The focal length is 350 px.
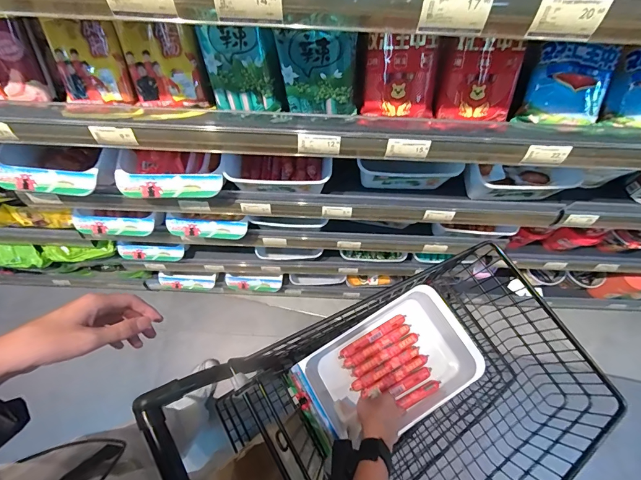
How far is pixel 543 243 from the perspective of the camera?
1057 millimetres

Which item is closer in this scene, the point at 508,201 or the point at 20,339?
the point at 20,339

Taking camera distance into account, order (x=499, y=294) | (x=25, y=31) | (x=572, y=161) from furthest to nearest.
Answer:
(x=499, y=294), (x=572, y=161), (x=25, y=31)

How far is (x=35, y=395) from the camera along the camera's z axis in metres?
1.479

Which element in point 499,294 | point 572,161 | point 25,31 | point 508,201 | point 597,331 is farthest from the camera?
point 597,331

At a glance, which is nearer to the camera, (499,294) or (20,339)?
(20,339)

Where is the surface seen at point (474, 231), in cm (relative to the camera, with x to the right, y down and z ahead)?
(40.2, -2.2, 91.0)

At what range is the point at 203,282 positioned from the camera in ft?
4.419

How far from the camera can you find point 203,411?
1349mm

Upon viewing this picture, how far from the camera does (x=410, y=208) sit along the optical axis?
77.8 centimetres

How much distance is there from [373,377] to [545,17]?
666 millimetres

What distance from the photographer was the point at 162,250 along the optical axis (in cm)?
113.2

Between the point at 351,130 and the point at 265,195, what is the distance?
28.0 cm

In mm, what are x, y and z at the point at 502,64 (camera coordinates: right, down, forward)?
(248, -240, 477)

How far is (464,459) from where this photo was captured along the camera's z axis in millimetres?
727

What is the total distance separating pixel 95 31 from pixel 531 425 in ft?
3.399

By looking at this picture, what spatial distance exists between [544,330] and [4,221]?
1.676 meters

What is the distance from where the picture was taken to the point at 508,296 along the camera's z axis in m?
1.196

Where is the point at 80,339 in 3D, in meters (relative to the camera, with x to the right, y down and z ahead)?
(-0.253, 0.105, 0.369)

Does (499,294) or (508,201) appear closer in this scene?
(508,201)

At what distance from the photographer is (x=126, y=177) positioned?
0.703 meters

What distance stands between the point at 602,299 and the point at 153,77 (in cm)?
166.3

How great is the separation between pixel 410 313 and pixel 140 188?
0.640m
